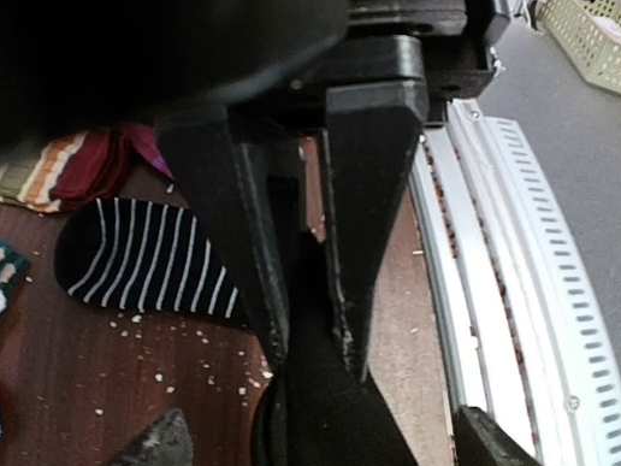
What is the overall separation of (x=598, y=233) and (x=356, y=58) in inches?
13.00

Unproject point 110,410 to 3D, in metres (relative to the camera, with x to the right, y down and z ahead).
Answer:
(-0.113, 0.100, 0.194)

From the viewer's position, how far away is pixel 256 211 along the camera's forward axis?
91mm

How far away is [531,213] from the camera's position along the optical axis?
0.30m

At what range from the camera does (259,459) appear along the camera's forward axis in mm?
98

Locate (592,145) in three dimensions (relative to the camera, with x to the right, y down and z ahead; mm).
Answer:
(314, -96, 368)

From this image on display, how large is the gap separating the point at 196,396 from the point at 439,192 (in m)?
0.23

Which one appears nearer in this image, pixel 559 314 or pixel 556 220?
pixel 559 314

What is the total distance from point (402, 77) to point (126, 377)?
0.703 ft

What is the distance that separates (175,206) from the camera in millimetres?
271

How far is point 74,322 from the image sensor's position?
0.22 meters

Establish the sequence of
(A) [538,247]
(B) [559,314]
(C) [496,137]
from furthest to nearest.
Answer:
1. (C) [496,137]
2. (A) [538,247]
3. (B) [559,314]

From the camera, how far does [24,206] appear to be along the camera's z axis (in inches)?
10.40

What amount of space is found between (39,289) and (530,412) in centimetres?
32.7

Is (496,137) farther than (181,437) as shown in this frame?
Yes

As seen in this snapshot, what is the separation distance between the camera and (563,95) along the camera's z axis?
1.380 feet

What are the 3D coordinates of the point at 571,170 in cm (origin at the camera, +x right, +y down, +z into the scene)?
(25.5, -6.0, 33.7)

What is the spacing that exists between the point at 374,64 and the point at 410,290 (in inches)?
7.96

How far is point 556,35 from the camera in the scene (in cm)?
51.9

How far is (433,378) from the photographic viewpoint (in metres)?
0.22

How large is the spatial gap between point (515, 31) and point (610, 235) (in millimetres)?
390

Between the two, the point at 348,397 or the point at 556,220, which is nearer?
the point at 348,397

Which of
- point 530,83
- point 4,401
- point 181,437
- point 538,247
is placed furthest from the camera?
point 530,83
